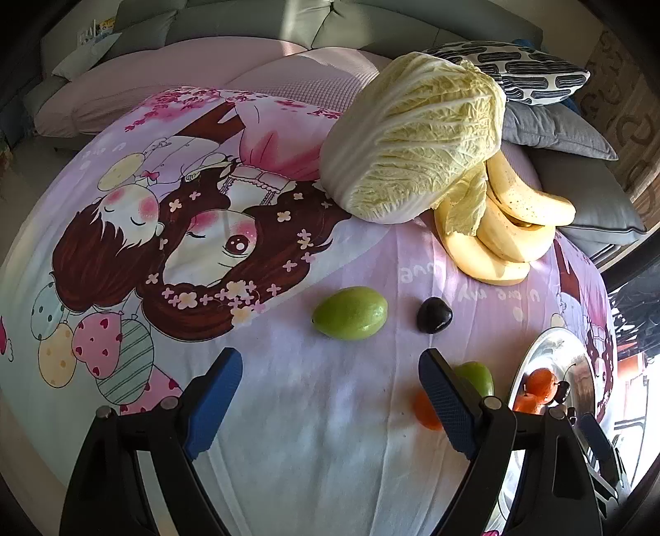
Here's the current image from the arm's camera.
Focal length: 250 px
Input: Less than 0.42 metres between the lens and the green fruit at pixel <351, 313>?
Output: yes
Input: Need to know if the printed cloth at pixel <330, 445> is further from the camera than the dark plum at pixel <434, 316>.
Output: no
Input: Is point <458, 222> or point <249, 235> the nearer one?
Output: point <458, 222>
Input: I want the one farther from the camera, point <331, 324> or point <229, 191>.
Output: point <229, 191>
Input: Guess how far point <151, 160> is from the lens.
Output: 0.215 metres
